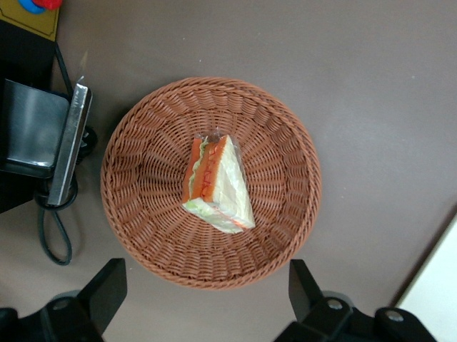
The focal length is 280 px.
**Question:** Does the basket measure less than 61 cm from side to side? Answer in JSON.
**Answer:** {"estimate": true}

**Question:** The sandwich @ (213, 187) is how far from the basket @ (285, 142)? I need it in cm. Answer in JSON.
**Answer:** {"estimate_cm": 14}

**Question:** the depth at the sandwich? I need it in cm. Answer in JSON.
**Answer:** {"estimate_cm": 29}

